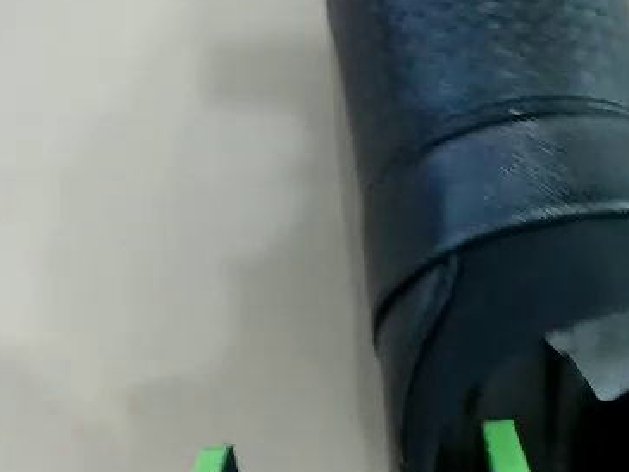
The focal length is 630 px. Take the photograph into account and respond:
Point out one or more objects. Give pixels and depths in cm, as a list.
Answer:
- glossy black shoe (502,123): 11.6 cm

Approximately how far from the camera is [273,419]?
202mm

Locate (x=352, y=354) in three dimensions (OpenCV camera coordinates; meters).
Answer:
(0.012, 0.038, 0.199)

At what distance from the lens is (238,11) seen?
17.7 cm

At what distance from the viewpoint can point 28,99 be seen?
177 mm

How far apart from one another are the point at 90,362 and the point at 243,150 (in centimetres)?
8.5

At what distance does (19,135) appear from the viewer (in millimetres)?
179

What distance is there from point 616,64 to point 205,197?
120 millimetres

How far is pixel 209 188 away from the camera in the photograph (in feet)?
0.611

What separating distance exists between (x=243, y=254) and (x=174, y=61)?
6.2cm

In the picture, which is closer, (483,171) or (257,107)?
(483,171)

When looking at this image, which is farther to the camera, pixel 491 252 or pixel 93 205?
pixel 93 205

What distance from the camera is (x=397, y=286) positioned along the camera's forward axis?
122 millimetres

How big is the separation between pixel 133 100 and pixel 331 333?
0.095 metres

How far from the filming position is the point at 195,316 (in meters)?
0.193

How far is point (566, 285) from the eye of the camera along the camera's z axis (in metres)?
0.104

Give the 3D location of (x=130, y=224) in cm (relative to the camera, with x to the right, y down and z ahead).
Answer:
(-5.7, -0.4, 18.7)
